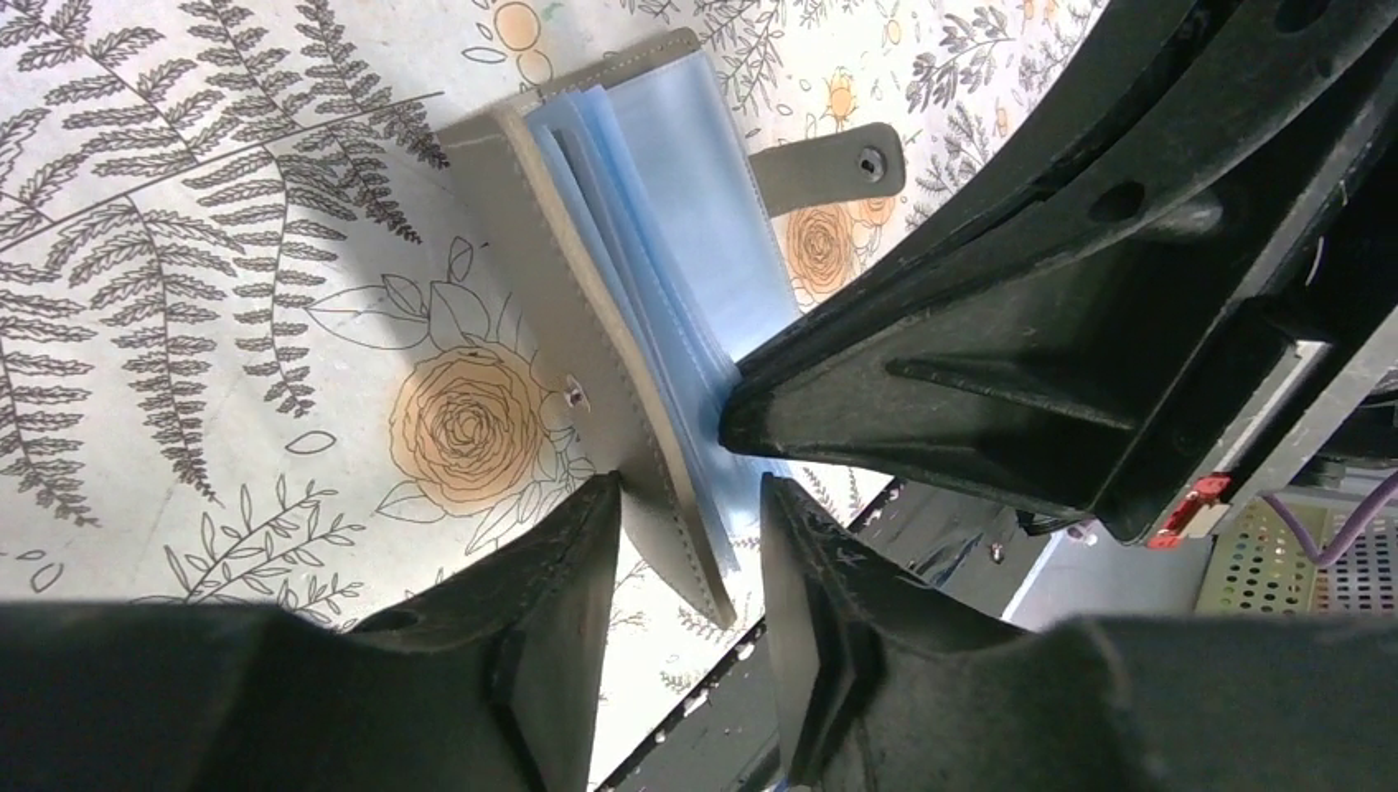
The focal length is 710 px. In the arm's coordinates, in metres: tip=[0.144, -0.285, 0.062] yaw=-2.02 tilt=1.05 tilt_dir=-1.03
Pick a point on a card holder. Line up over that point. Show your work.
Card holder: pixel (619, 197)
Where the gripper would land: (692, 492)
Offset right in the image ≈ -0.027 m
Offset up in the image ≈ 0.055 m
Image right, in the arm's axes = (cos(yaw), sin(yaw)) = (cos(-2.02), sin(-2.02)) = (-0.434, -0.901)
Image up, in the arm's axes = (-sin(yaw), cos(yaw)) = (0.901, -0.434)
Move = offset right · image right + offset up · image up = -0.027 · (-0.434, -0.901) + 0.055 · (0.901, -0.434) = (0.061, 0.000) m
Goal = tip + move = (0.144, -0.285) + (0.061, 0.000) = (0.205, -0.285) m
Length of the move = √(0.061² + 0.000²) = 0.061 m
Already lined up (within 0.02 m)? 0.061 ≥ 0.02, so no
